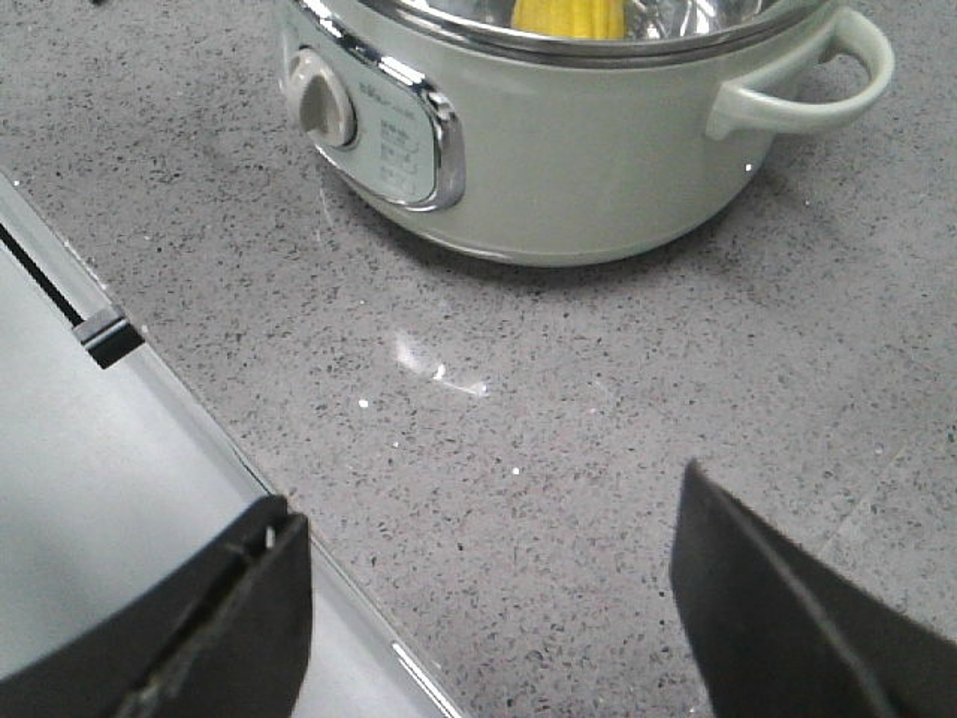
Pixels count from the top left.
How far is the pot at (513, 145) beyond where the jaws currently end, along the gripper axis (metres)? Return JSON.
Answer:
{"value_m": 0.18}
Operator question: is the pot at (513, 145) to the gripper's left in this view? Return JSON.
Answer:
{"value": false}
